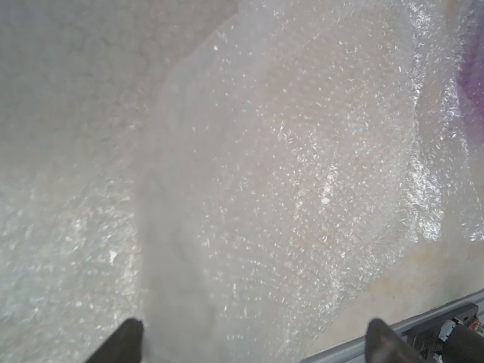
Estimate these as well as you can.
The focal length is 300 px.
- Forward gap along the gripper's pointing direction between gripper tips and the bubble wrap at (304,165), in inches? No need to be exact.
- About 6 inches.
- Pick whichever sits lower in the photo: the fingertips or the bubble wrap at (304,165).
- The fingertips.
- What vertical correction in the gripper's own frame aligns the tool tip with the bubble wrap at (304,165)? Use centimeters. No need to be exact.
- 3 centimeters down.
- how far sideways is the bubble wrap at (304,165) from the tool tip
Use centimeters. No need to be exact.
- 5 centimeters to the right.
